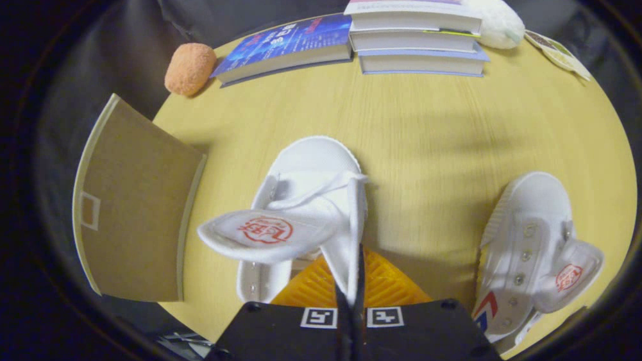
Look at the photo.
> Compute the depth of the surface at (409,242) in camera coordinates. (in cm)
15.4 cm
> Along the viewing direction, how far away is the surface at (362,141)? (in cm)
20.2 cm
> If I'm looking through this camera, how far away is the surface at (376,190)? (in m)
0.179 m
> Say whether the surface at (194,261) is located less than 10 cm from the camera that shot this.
No
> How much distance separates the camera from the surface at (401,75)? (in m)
0.222 m
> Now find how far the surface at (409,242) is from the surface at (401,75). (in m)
0.225 m
